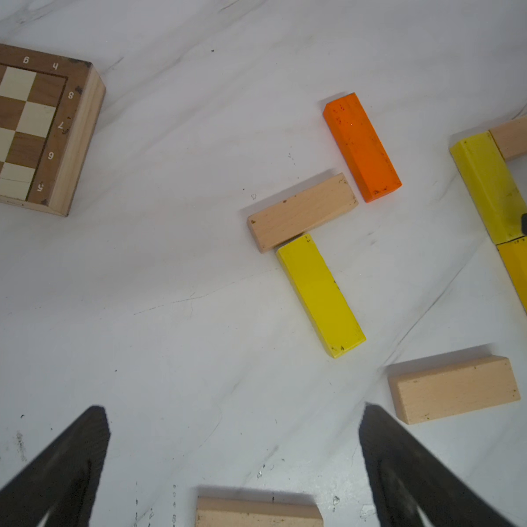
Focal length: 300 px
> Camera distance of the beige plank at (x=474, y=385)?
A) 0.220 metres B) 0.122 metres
A)
